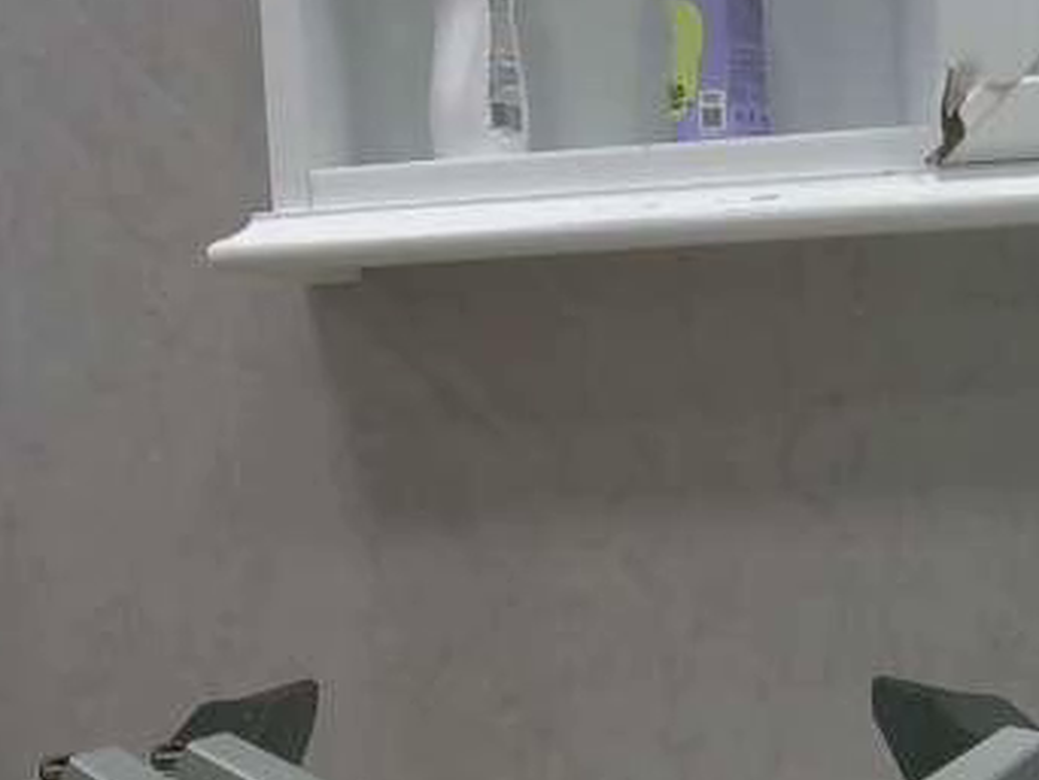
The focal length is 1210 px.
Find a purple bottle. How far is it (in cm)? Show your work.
Location: (715, 7)
Edges: (671, 10), (762, 3)
Apparent size = √((762 - 671)² + (10 - 3)²) = 91 px
True size ≈ 3.1 cm
Depth = focal length × true size / apparent size = 1210 × 3.1 / 91 = 41.2 cm
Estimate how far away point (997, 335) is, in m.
0.444
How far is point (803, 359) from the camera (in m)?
0.453
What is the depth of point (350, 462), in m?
0.477
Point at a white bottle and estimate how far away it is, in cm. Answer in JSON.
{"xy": [475, 4], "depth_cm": 40.4}
